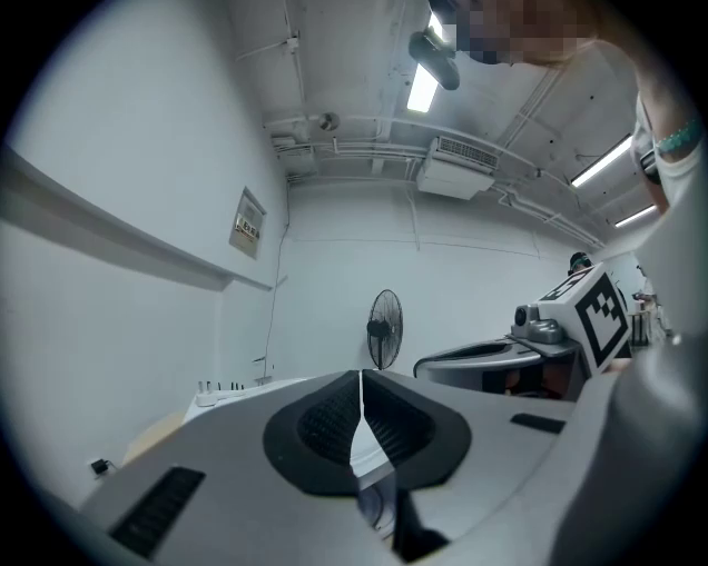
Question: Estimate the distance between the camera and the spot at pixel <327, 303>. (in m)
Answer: approximately 1.90 m

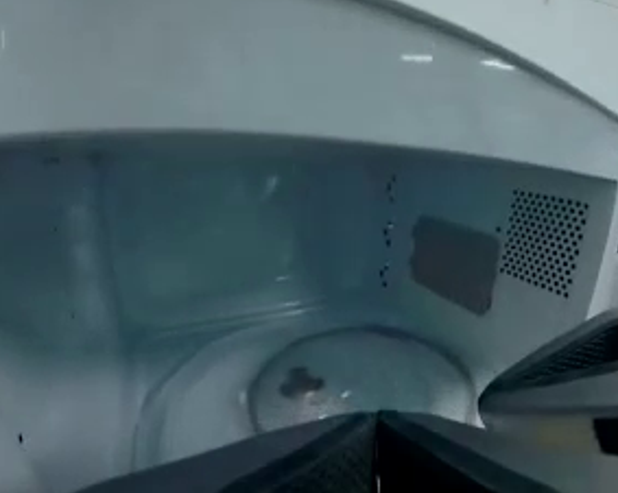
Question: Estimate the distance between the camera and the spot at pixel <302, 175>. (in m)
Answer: approximately 0.35 m

